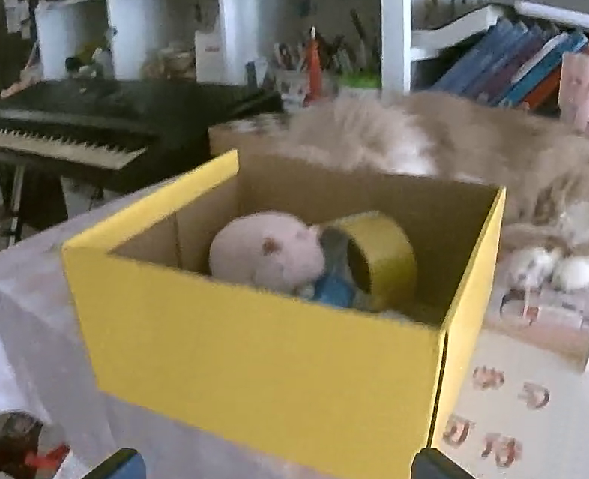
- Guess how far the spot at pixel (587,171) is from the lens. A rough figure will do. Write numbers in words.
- five hundred forty-eight millimetres
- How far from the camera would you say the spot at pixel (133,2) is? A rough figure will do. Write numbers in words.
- one thousand three hundred two millimetres
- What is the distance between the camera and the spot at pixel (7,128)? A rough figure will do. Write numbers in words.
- one thousand two hundred millimetres
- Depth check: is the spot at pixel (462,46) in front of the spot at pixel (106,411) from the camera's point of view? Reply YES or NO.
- NO
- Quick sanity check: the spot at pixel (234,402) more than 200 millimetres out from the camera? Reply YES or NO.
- YES
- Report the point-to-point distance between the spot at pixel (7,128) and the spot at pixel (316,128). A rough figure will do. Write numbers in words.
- nine hundred twenty-two millimetres
